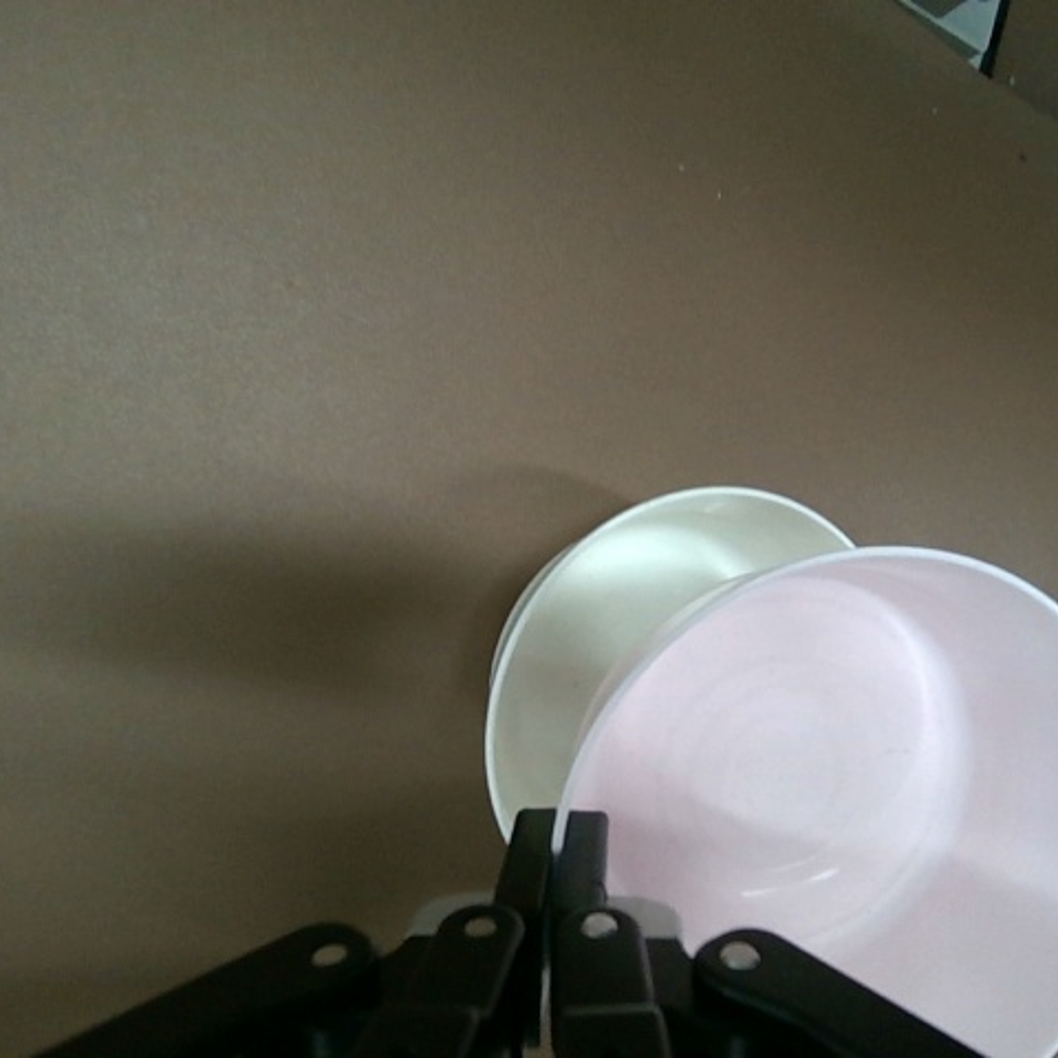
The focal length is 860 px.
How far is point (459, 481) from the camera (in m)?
0.22
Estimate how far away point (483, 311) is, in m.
0.22
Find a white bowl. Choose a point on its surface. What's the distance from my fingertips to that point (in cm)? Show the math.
Where the fingertips would meet: pixel (559, 861), depth ≈ 16.4 cm
White bowl: pixel (607, 618), depth ≈ 24.0 cm
Forward = object depth - fingertip depth = 24.0 - 16.4 = 7.6 cm
Right of the fingertips ≈ 0.9 cm
Down from the fingertips ≈ -4.0 cm
Straight-line distance = √(forward² + right² + down²) = √(7.6² + 0.9² + (-4.0)²) = 8.6 cm
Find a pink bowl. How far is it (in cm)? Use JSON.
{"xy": [871, 772], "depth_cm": 19.1}
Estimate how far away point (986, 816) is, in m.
0.18
